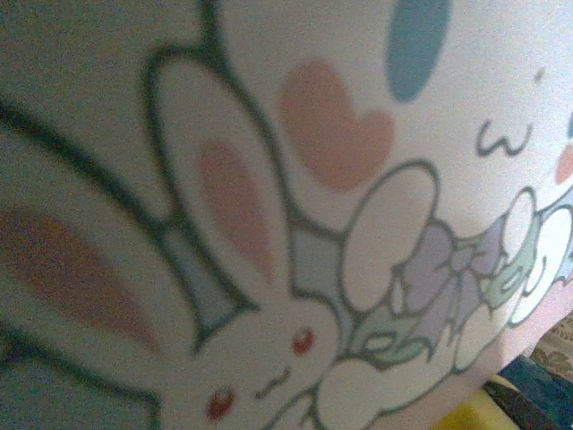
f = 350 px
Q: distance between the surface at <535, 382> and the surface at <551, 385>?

0.014 m.

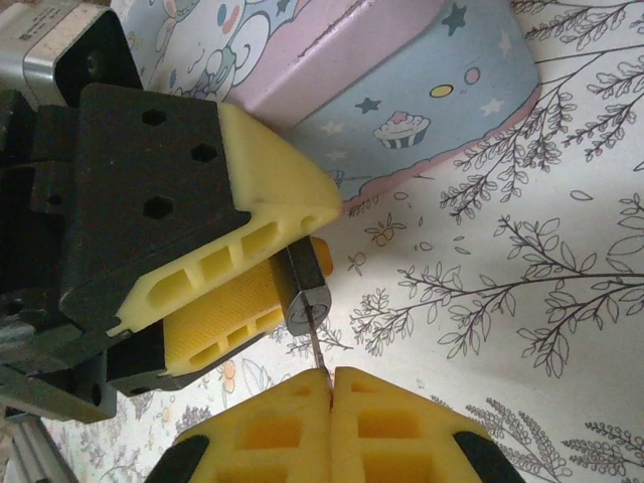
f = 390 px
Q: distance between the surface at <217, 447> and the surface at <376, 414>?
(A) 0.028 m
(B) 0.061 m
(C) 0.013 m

(A) 0.028 m

